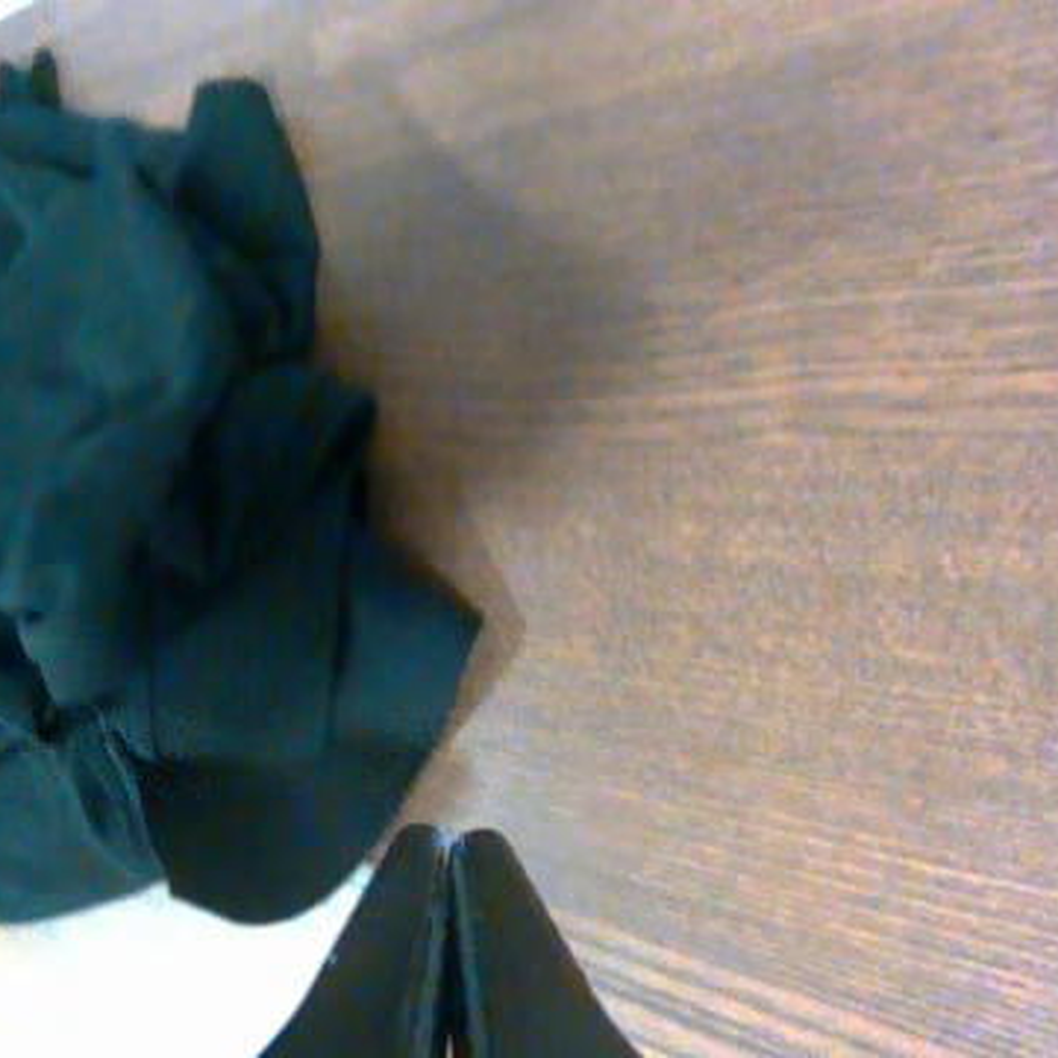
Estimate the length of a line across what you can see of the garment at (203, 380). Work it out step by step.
True size ≈ 30.4 cm
Opposite edges: (153, 879), (233, 83)
Size in the image = √((233 - 153)² + (879 - 83)²) = 800 px
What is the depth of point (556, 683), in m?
0.277
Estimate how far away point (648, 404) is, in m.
0.268
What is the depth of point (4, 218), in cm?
46.6
